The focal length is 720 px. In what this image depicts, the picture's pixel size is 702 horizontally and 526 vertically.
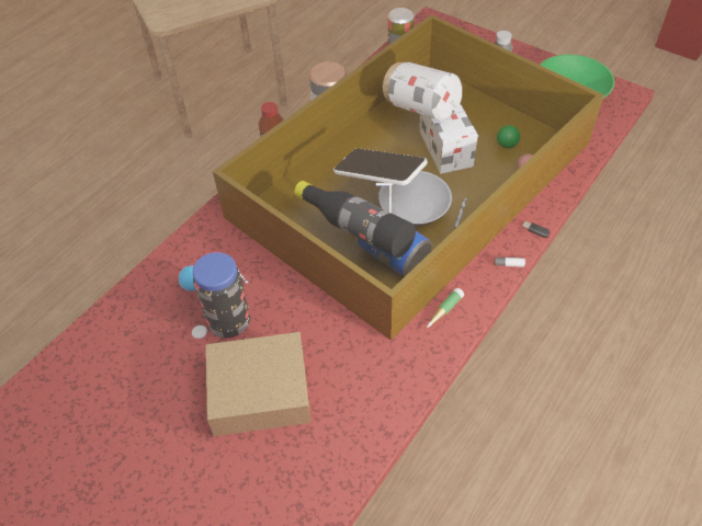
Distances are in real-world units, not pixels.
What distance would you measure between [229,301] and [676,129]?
211.7cm

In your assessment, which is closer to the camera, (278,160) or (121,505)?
(121,505)

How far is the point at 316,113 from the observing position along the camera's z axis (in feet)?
4.452

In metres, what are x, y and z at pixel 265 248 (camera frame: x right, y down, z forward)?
(-0.150, -0.026, 1.279)

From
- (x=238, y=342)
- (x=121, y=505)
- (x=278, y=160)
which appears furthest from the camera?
(x=278, y=160)

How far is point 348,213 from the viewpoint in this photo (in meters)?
1.164

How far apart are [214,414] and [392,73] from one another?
70.2cm

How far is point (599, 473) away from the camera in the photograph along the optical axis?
1847mm

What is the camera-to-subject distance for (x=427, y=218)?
4.277 ft

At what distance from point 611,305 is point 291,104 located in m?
1.384

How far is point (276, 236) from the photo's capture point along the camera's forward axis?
3.981ft

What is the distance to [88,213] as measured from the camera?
2.453m

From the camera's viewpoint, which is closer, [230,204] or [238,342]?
[238,342]

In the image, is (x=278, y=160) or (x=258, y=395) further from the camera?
(x=278, y=160)

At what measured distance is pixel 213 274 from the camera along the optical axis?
1.067 m

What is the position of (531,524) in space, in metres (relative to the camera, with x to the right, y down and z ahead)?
(0.442, 0.640, 1.774)

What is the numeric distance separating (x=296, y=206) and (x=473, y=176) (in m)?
0.338

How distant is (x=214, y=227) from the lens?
131.5cm

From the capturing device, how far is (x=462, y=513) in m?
1.795

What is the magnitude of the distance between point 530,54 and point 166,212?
135.6 cm

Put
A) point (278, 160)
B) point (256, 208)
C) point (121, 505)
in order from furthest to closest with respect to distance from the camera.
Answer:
point (278, 160)
point (256, 208)
point (121, 505)

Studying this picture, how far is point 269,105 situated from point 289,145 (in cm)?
8.0

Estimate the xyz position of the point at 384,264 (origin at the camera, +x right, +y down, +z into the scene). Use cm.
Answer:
(5.8, 0.3, 124.7)
